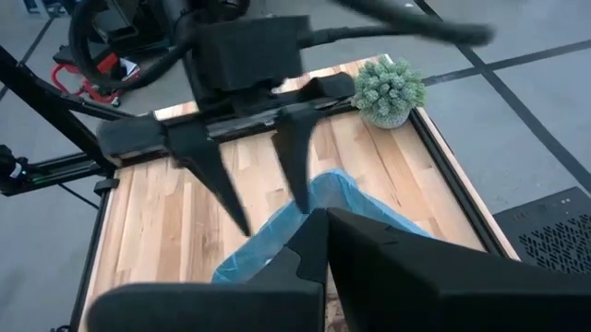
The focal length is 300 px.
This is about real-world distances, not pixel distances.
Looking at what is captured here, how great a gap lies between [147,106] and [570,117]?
2525 mm

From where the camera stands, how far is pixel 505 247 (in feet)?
1.592

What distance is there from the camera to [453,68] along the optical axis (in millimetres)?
1867

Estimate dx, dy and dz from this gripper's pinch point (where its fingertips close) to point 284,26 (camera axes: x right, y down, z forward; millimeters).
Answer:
(-17, -98, 58)

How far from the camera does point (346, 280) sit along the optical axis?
67 mm

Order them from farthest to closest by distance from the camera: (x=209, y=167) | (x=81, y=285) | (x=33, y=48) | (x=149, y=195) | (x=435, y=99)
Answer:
(x=33, y=48) > (x=435, y=99) > (x=149, y=195) > (x=81, y=285) > (x=209, y=167)

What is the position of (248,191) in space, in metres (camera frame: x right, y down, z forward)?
(-0.103, 0.052, 0.647)

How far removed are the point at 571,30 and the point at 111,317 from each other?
107.44 inches

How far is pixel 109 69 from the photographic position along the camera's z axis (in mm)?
2061

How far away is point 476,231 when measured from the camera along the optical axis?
520 mm

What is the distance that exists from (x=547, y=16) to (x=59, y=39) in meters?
4.117

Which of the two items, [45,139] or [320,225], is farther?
[45,139]

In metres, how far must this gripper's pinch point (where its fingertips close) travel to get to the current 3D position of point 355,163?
0.550

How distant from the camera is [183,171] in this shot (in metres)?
0.707

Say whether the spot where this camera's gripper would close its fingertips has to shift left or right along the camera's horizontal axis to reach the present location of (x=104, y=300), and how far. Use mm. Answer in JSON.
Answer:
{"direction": "left", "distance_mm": 34}

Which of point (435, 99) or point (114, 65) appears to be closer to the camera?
point (435, 99)

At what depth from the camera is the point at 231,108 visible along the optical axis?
0.211m

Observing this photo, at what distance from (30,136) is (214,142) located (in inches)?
106.23

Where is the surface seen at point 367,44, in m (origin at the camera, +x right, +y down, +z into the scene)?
(0.509, -0.888, 2.149)

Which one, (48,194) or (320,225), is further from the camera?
(48,194)

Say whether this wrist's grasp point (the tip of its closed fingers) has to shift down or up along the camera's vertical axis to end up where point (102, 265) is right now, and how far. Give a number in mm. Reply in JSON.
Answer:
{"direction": "down", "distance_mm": 180}

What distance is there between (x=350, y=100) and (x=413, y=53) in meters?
1.565

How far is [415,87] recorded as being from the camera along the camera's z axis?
0.590 m

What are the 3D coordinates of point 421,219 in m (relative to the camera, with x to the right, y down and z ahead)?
(0.231, 0.095, 0.551)

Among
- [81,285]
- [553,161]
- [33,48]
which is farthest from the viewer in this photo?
[33,48]

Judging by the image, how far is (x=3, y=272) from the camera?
1491mm

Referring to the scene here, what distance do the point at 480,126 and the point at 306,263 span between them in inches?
71.56
